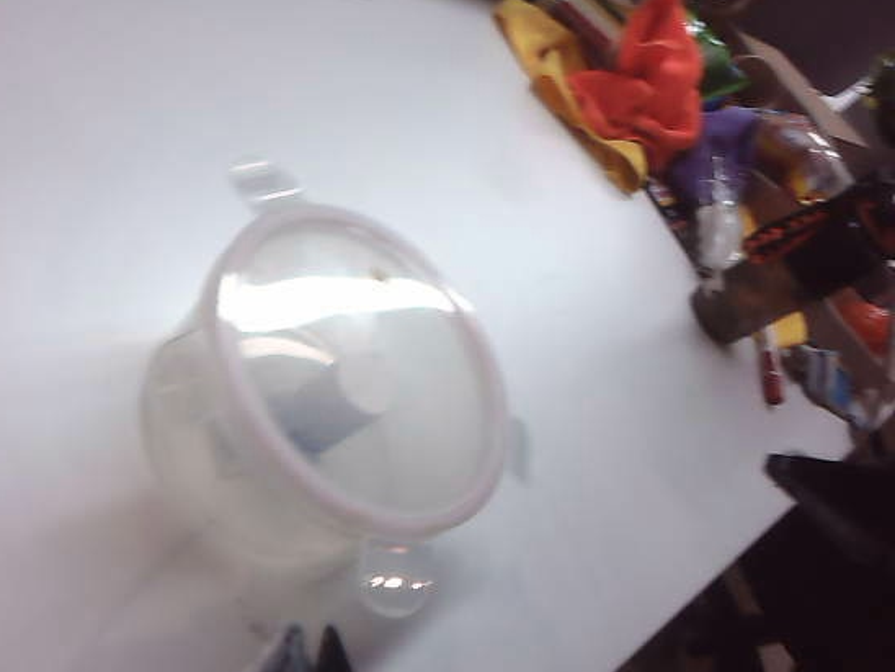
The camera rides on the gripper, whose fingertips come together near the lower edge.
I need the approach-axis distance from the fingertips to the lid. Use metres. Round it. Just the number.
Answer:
0.22
